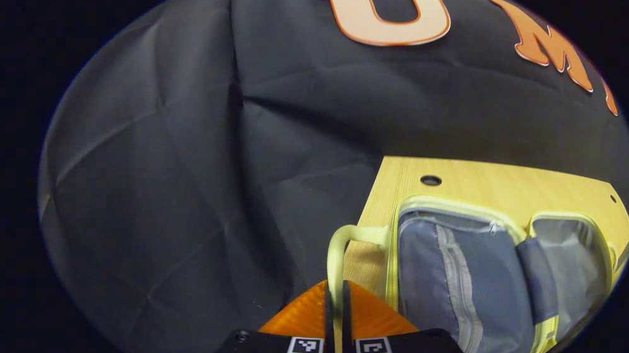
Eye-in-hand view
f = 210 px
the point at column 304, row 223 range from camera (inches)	26.1
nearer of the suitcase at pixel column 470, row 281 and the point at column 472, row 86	suitcase at pixel column 470, row 281
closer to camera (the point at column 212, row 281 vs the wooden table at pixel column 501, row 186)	wooden table at pixel column 501, row 186
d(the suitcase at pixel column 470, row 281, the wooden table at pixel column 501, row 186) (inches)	14.9
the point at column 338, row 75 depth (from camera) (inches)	18.6
